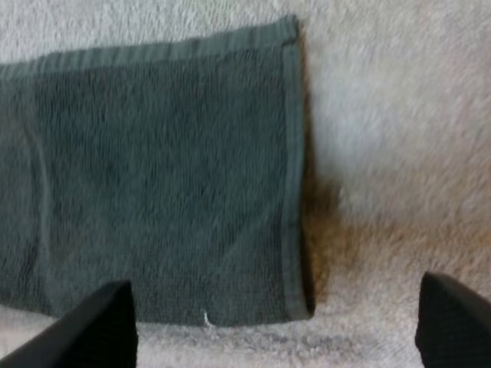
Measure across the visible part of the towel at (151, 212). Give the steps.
True size ~ 14.8 cm
Edge pixels: (143, 45), (157, 321)
Size in the image = sqrt((157 - 143)**2 + (321 - 45)**2) = 276 px
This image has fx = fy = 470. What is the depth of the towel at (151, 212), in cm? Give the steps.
Distance = focal length * true size / size in the image = 470 * 14.8 / 276 = 25.2 cm
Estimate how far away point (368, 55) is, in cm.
21.2
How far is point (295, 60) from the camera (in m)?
0.220
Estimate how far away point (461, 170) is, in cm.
20.1
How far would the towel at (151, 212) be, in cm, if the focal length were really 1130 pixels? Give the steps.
Distance = focal length * true size / size in the image = 1130 * 14.8 / 276 = 60.6 cm
